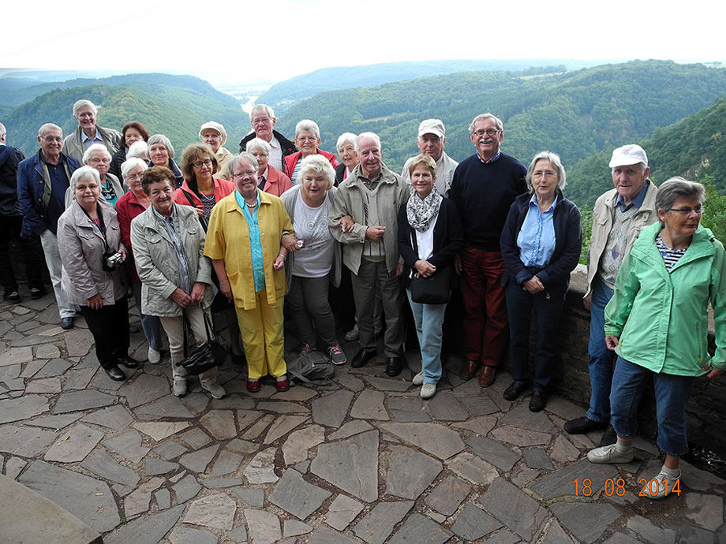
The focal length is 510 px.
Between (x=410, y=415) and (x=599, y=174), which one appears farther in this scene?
(x=599, y=174)

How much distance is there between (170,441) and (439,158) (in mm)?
2931

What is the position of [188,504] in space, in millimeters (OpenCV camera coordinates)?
(-1014, 1354, 2945)

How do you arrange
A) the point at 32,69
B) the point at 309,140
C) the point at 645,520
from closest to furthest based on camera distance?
1. the point at 645,520
2. the point at 32,69
3. the point at 309,140

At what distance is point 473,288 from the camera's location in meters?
3.98

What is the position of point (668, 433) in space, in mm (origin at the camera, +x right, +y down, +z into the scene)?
(1692, 893, 2797)

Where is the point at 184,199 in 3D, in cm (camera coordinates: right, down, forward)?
(-136, -56, 385)

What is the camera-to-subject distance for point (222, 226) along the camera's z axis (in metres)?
3.61

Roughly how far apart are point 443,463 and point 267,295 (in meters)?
1.72

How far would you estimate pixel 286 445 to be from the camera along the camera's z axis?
3430 millimetres

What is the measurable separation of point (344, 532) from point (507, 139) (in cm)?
3537

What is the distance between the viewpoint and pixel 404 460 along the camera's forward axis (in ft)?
10.8

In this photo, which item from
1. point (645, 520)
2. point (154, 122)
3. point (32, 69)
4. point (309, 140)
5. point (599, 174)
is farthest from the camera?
point (599, 174)

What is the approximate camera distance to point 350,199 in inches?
154

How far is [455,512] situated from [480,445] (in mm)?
635

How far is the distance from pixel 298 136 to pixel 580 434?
11.2ft

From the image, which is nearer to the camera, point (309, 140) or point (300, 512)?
point (300, 512)

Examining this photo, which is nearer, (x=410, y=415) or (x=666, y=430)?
(x=666, y=430)

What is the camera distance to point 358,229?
387cm

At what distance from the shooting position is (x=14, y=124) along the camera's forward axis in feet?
76.8

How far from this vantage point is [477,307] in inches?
159

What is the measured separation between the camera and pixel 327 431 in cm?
358

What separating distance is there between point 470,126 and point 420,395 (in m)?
2.09
